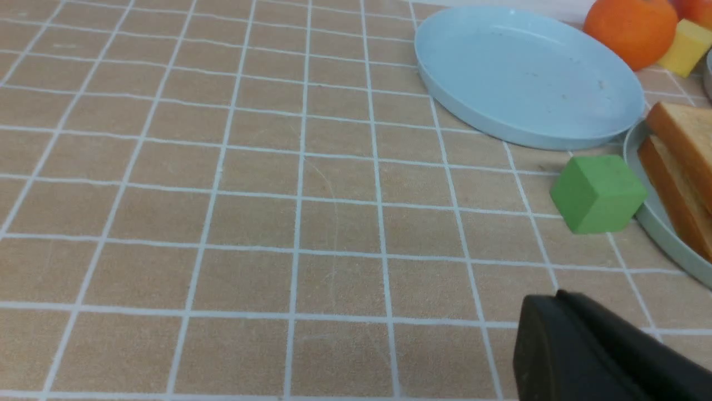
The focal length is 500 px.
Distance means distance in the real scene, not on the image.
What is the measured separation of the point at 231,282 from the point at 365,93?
0.189m

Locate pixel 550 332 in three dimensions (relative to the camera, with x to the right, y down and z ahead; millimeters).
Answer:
(37, 24, 98)

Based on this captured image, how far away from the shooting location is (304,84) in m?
0.372

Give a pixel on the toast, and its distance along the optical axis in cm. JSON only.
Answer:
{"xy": [676, 167], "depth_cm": 33.3}

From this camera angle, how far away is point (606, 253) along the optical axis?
0.988ft

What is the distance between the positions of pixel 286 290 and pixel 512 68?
0.288 m

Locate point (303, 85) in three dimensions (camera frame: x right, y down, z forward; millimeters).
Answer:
(-41, -90, 371)

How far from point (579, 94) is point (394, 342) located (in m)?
0.287

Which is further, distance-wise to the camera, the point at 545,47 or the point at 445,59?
the point at 545,47

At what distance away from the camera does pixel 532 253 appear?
0.960 ft

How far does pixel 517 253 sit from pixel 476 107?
0.137m

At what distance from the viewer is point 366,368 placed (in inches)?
9.04

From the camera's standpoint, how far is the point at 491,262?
283 millimetres

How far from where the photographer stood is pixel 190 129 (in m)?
0.320

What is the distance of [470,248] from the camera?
288 mm

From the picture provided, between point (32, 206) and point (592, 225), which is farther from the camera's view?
point (592, 225)

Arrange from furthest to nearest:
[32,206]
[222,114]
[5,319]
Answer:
[222,114] → [32,206] → [5,319]

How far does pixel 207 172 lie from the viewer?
297 mm

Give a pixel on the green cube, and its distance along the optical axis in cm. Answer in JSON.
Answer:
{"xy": [598, 191], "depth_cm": 28.7}
